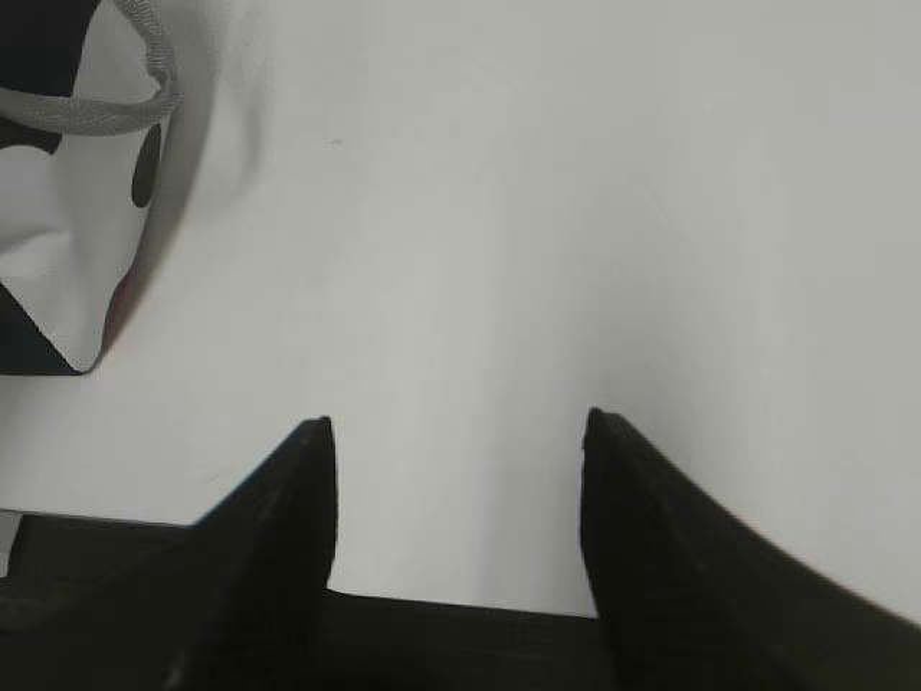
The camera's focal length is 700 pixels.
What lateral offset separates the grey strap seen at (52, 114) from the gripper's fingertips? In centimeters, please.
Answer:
16.0 centimeters left
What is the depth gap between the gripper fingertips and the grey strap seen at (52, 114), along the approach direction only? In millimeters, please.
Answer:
201 millimeters
